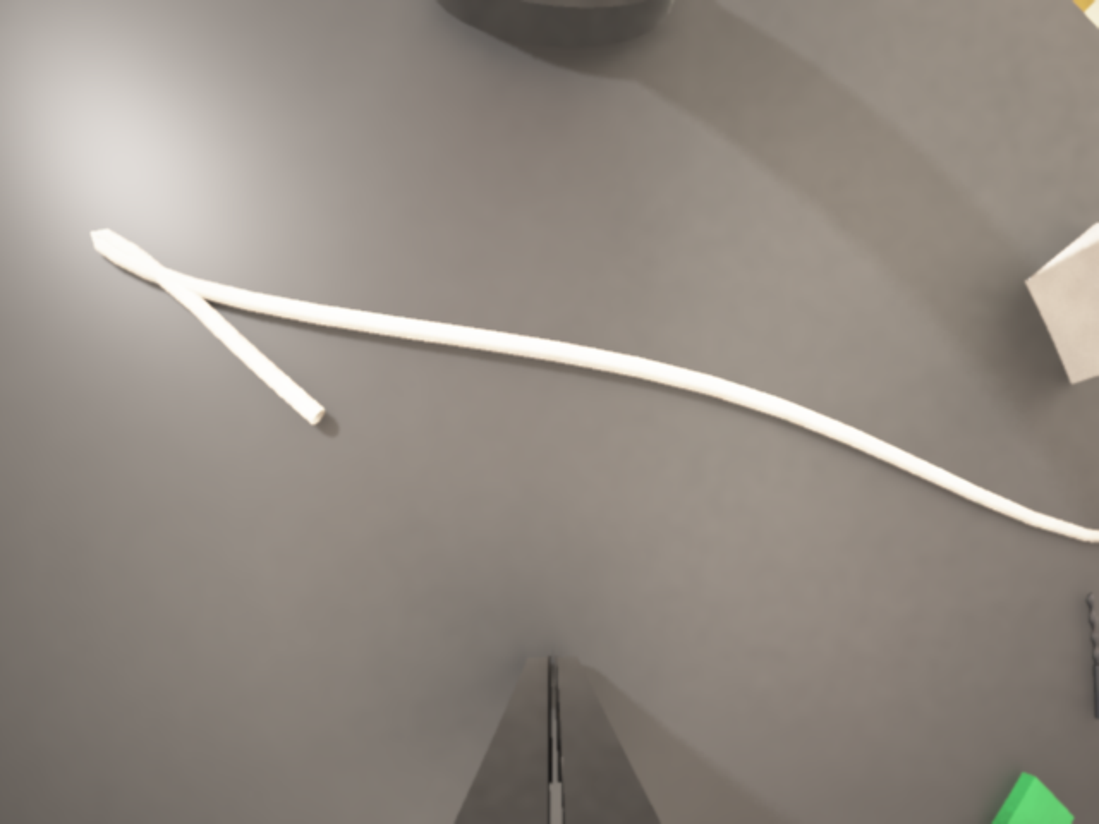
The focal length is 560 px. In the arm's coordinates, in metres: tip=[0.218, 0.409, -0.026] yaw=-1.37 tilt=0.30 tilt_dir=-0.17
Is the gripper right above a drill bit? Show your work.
Drill bit: pixel (1094, 653)
Spot straight below the gripper: (551, 663)
Error right in the picture ~ 0.210 m
Error up in the picture ~ -0.038 m
Picture right, in the arm's axes = (cos(yaw), sin(yaw)) = (cos(-1.37), sin(-1.37)) = (0.199, -0.980)
Picture up, in the arm's axes = (-sin(yaw), cos(yaw)) = (0.980, 0.199)
Move = error right * picture right + error up * picture up = 0.210 * (0.199, -0.980) + (-0.038) * (0.980, 0.199) = (0.005, -0.213) m
Target = tip + move = (0.218, 0.409) + (0.005, -0.213) = (0.223, 0.196) m
Length of the move = sqrt(0.005**2 + (-0.213)**2) = 0.213 m
Lined up (within 0.02 m)? 0.213 >= 0.02, so no
